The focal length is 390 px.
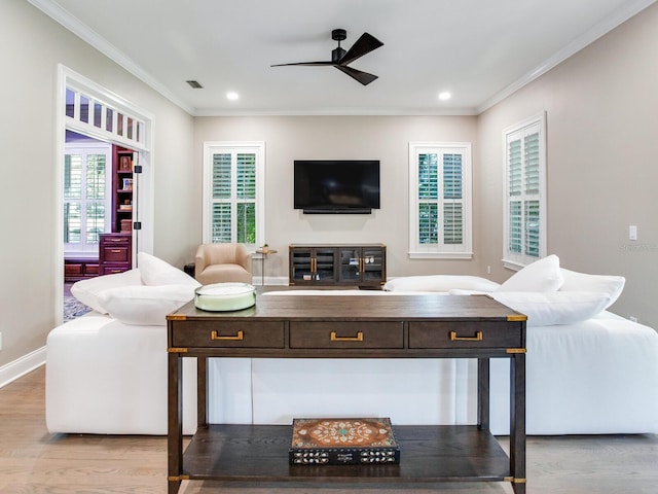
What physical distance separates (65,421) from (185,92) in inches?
181

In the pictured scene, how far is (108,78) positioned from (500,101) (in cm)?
498

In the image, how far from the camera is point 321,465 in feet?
5.26

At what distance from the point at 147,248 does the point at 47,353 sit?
10.2ft

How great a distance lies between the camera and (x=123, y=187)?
23.5 ft

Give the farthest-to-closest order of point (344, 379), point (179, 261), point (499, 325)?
point (179, 261), point (344, 379), point (499, 325)

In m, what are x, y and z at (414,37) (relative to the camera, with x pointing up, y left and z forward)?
(2.03, -0.83, 3.76)

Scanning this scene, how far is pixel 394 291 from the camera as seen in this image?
9.77 feet

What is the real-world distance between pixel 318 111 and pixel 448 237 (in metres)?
2.96

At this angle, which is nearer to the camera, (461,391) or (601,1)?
(461,391)

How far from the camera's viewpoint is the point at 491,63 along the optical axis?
440 cm

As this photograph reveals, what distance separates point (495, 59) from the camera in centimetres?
429

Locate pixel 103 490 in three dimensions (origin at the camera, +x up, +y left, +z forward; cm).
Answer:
(-106, 98, 169)

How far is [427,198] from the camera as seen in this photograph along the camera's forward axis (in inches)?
251

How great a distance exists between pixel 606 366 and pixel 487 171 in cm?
453

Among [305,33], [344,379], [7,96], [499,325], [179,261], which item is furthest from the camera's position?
[179,261]

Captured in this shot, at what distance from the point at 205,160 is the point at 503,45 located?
4.57 m

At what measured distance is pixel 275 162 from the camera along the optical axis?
20.9 feet

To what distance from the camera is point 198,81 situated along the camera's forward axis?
4.97 m

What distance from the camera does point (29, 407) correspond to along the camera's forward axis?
8.05ft

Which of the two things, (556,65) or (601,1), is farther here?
(556,65)

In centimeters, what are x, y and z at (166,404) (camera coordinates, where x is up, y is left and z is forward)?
(-82, 85, 202)
